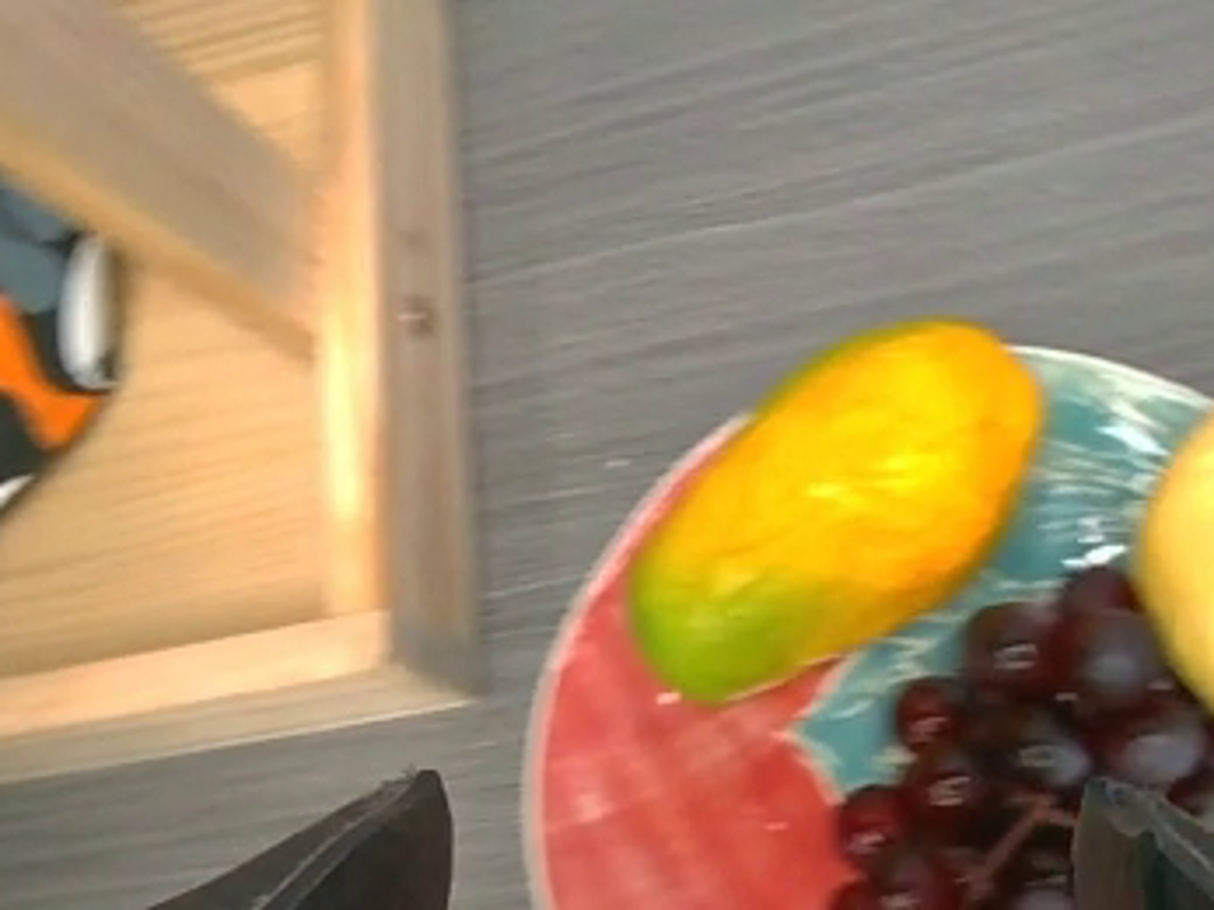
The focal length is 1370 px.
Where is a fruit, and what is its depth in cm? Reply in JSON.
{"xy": [865, 488], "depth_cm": 29.0}
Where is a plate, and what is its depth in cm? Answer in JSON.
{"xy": [687, 873], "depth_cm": 34.5}
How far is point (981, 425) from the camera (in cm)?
29.2
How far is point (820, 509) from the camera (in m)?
0.292
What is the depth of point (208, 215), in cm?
31.7
